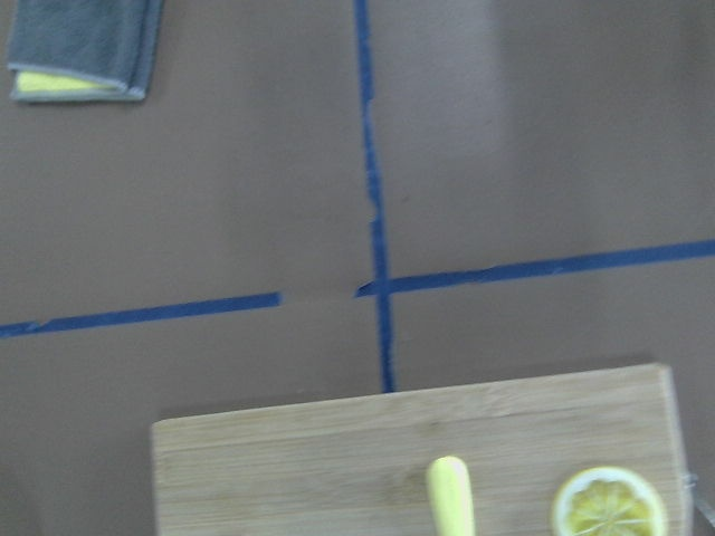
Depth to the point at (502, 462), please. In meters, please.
Roughly 0.310 meters

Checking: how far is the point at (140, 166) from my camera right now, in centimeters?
Roughly 39.1 centimeters

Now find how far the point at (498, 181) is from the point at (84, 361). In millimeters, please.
Roughly 328 millimeters

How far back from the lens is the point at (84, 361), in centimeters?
Roughly 38.7 centimeters

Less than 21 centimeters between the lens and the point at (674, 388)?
No

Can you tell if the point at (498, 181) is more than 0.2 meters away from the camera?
Yes

